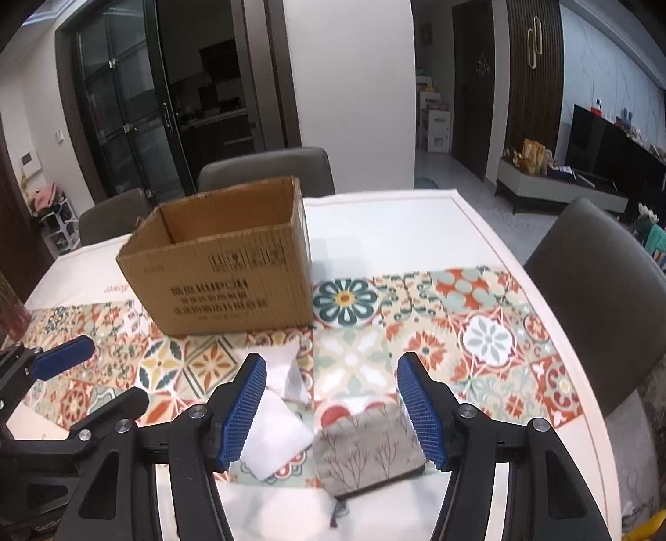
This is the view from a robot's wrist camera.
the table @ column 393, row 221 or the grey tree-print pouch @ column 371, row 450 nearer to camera The grey tree-print pouch.
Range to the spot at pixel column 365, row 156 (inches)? Approx. 52.4 in.
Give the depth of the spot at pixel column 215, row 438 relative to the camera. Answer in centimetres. Approx. 6.3 cm.
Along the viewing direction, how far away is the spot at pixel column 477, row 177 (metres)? Approx. 2.521 m.
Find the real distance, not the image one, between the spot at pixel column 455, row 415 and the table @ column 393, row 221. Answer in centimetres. Approx. 49.0 cm.
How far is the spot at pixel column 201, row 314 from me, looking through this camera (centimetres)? Approx. 31.5 cm.
